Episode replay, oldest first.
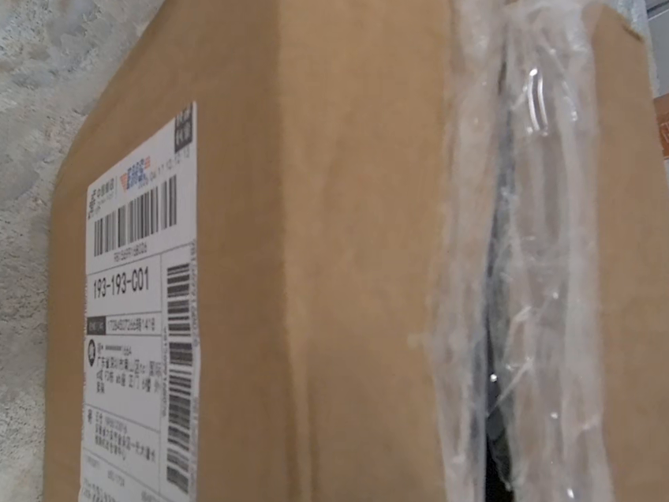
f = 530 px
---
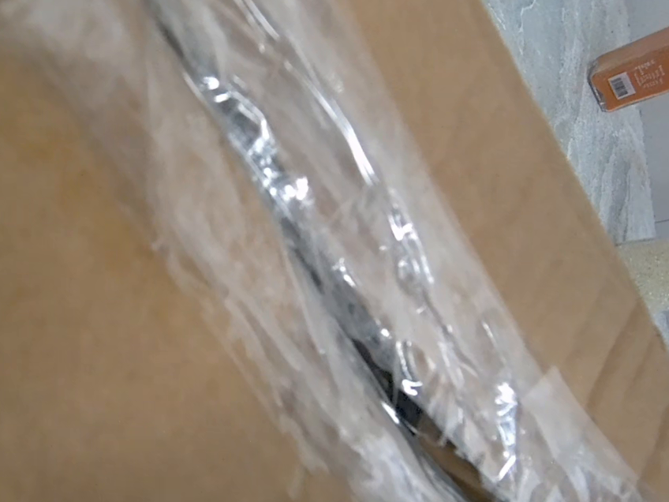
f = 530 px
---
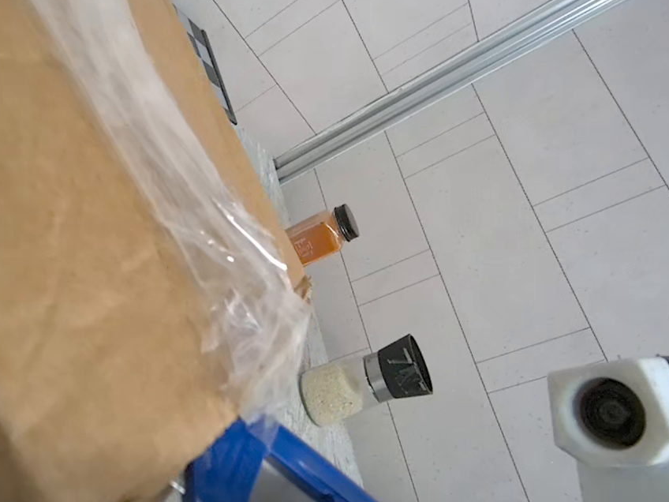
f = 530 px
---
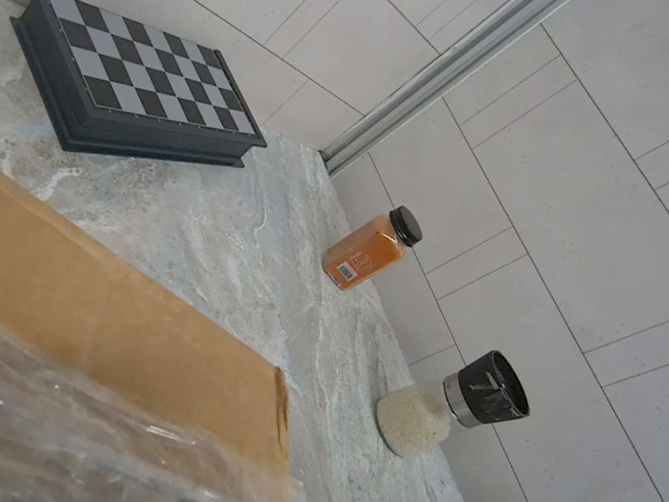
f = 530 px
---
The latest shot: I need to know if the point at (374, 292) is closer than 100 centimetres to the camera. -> yes
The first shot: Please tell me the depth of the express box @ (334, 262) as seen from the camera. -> Roughly 8.8 centimetres.
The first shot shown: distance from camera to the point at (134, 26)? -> 24.1 centimetres or so.
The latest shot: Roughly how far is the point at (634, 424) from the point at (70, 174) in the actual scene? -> Around 62.9 centimetres, point to point.
